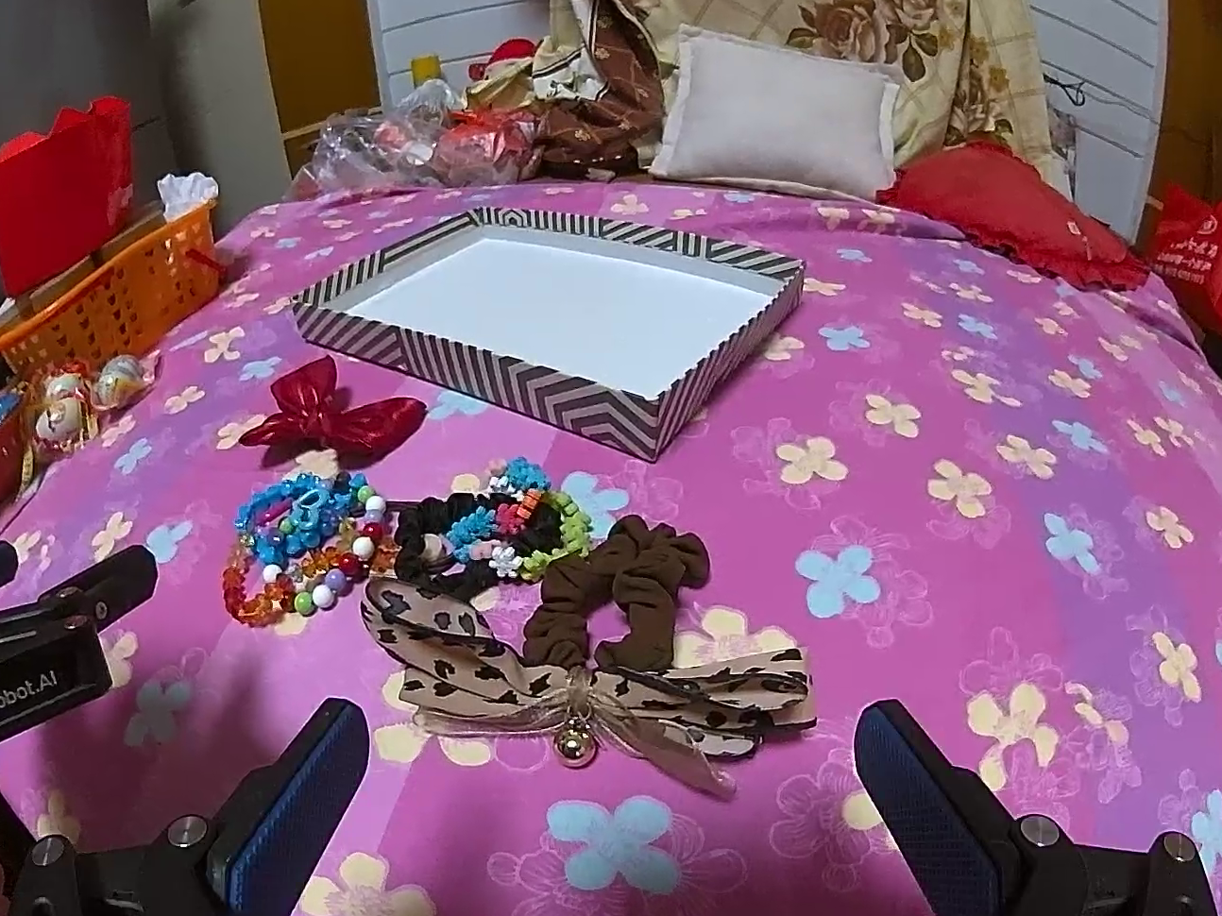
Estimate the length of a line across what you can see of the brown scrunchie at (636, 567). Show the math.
Actual size ~ 5.1 cm
Opposite edges: (545, 574), (674, 624)
Size in pixels = sqrt((674 - 545)**2 + (624 - 574)**2) = 138 px
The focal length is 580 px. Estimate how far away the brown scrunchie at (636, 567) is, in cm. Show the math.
Distance from the camera = focal length * actual size / size in pixels = 580 * 5.1 / 138 = 21.4 cm
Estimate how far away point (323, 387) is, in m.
0.31
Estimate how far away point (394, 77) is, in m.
0.97
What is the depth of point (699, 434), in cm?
29.6
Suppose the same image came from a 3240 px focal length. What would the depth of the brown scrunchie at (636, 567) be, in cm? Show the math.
Distance from the camera = focal length * actual size / size in pixels = 3240 * 5.1 / 138 = 119.7 cm
